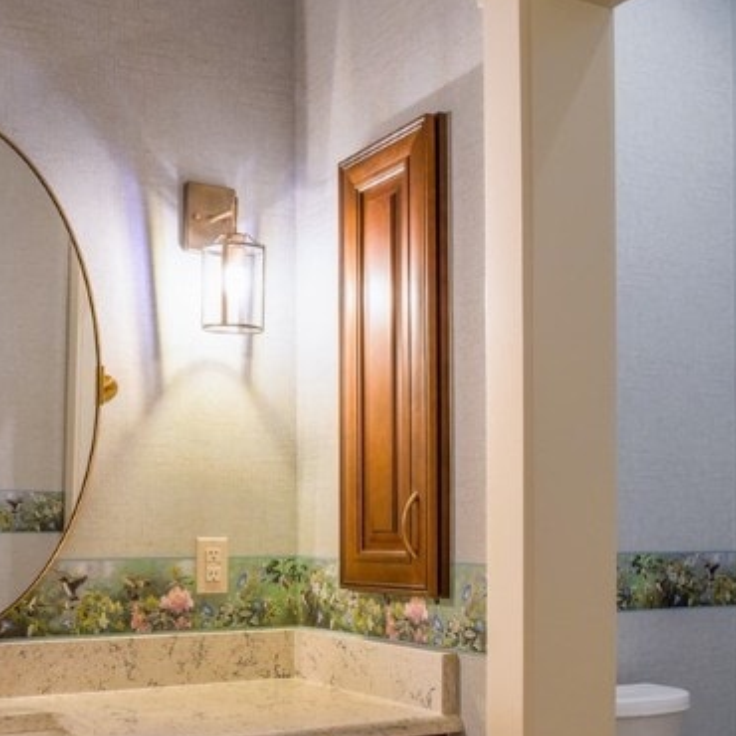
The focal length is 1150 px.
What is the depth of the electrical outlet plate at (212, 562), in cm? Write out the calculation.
Edges: (212, 536), (212, 595)
True span: about 12.6 cm
Span in the image = 595 - 536 = 59 px
Distance = focal length * true span / span in the image = 1150 * 12.6 / 59 = 245.6 cm
